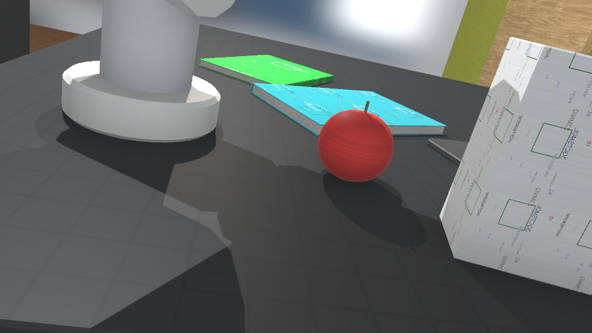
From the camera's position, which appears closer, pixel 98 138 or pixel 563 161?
pixel 563 161

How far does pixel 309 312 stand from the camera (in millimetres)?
218

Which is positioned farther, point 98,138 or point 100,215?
point 98,138

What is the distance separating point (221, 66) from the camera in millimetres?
652

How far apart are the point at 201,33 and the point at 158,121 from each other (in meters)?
0.674

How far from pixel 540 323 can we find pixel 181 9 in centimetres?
33.0

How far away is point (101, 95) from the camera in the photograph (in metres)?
0.346

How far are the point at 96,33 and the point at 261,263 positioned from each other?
0.627 meters

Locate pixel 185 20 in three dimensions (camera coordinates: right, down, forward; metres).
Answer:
(-0.091, -0.121, 0.365)

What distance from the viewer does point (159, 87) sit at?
0.375 metres

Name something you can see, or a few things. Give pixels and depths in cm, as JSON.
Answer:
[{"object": "box", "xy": [529, 171], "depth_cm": 27.2}, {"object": "book", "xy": [333, 101], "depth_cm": 59.3}]

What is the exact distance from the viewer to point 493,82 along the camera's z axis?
12.32 inches

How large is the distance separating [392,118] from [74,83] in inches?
14.80

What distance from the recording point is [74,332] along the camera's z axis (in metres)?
0.178

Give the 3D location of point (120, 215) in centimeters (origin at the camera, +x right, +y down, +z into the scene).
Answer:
(-10.3, 2.8, 25.9)

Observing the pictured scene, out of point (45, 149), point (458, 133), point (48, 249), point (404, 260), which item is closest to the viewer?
point (48, 249)

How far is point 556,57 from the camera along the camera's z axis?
9.74 inches

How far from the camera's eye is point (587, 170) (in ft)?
0.876
